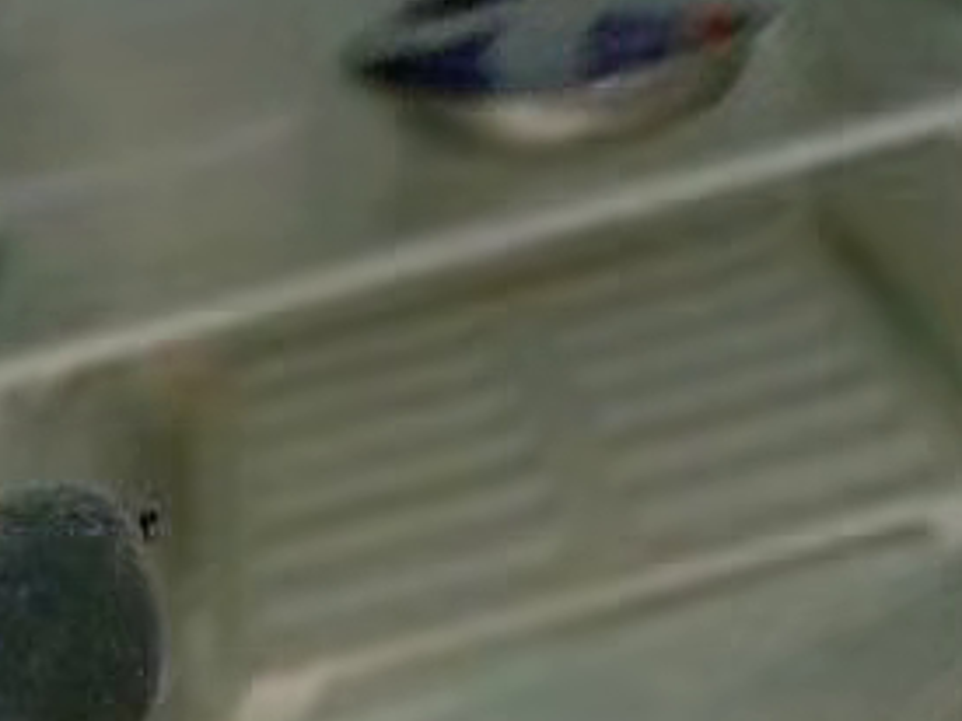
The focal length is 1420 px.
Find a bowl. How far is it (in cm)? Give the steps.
Pixel: (564, 29)
Endpoints: (354, 79), (782, 8)
Span in the image = sqrt((782 - 354)**2 + (79 - 8)**2) = 434 px
Physical span ~ 14.8 cm
Distance from the camera = focal length * physical span / span in the image = 1420 * 14.8 / 434 = 48.4 cm
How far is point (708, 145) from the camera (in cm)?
45.8
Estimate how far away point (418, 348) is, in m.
0.687
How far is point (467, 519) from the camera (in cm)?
57.9
